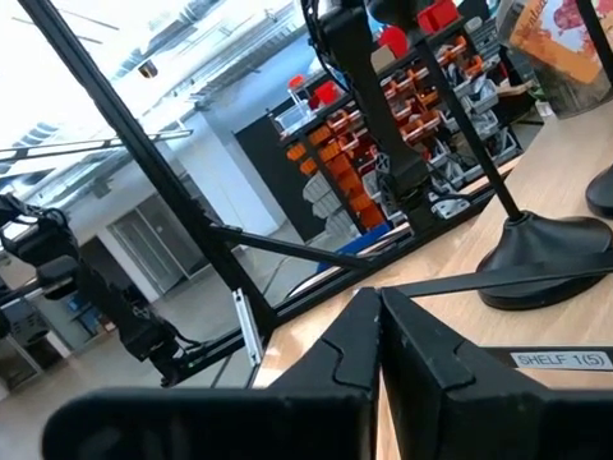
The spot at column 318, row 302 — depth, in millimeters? 839 mm
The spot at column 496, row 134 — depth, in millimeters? 2452 mm
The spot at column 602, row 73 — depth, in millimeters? 356 mm
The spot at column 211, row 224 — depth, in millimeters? 814 mm
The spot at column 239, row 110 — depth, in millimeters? 5265 mm
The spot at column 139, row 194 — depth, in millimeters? 5255 mm
